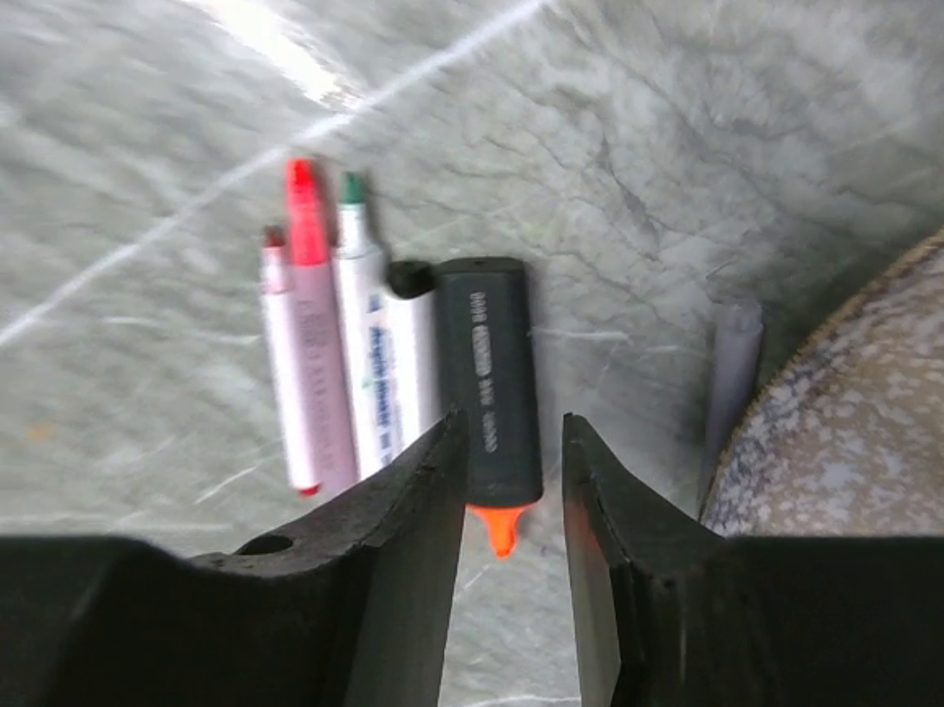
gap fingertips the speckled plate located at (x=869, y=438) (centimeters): 10.3
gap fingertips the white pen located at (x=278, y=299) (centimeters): 7.4
